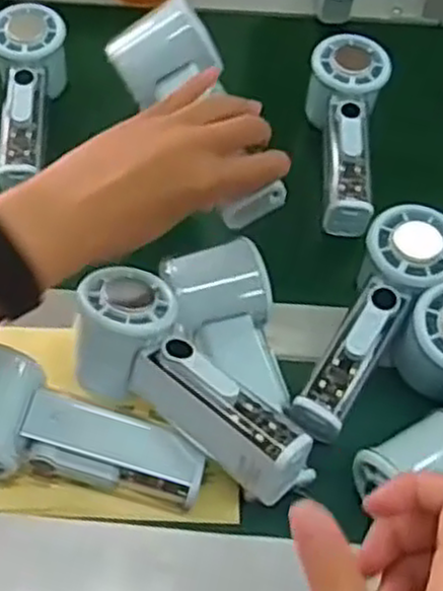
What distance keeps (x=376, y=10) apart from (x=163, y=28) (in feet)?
0.932

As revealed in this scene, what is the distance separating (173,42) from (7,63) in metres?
0.161

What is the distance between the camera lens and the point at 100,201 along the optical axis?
0.365 metres

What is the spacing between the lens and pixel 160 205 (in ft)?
1.238

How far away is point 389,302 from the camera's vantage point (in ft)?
1.498

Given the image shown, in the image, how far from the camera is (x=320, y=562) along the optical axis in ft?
0.931

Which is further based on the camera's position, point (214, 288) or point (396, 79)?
point (396, 79)

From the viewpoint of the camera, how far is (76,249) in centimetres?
36.7

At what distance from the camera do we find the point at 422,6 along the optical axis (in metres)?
0.651

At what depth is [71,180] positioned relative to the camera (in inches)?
14.33

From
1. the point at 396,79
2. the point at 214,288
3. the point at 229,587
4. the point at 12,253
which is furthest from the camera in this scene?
the point at 396,79

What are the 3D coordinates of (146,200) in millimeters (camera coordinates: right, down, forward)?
(-38, -49, 373)

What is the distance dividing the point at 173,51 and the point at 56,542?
0.959 ft

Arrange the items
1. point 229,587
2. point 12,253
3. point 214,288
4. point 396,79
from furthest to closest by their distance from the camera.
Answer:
1. point 396,79
2. point 214,288
3. point 229,587
4. point 12,253

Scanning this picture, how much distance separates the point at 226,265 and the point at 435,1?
1.152 feet

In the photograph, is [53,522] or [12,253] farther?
[53,522]

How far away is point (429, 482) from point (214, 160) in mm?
182

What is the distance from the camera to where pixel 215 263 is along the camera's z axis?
1.521 feet

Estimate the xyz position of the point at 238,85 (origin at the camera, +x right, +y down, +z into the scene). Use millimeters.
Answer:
(26, -319, 1103)

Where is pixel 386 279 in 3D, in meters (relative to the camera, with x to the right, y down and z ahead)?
(0.101, -0.011, 0.464)

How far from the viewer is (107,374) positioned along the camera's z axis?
42.5 cm

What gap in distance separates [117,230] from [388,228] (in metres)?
0.184

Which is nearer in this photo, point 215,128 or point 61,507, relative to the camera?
point 215,128
